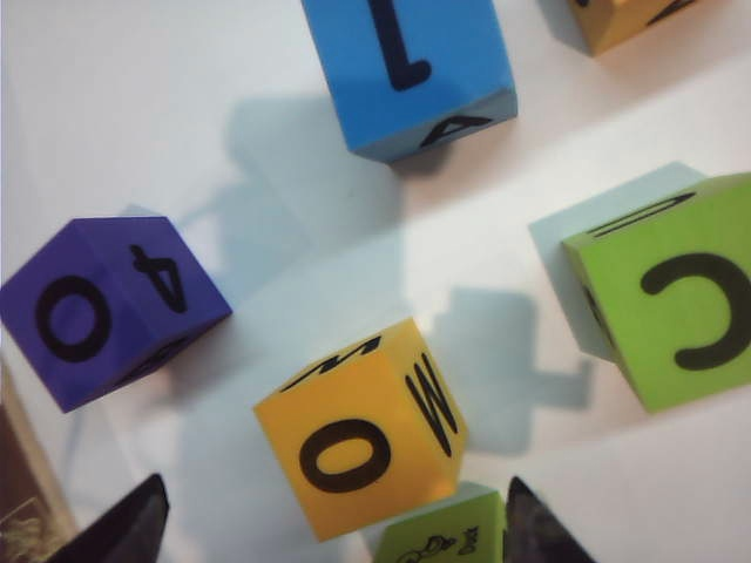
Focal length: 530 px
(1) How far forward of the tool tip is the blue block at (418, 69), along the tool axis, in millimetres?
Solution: 94 millimetres
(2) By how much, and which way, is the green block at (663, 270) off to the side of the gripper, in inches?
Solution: 3.2 inches to the right
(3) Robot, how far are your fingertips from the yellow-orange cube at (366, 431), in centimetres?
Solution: 7.2 centimetres
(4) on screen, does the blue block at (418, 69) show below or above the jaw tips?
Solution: above
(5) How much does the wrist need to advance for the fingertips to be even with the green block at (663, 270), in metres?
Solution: 0.060 metres
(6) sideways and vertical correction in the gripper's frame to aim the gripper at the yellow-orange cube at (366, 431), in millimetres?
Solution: 3 millimetres to the right; 42 millimetres down
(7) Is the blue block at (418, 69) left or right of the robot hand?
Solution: right
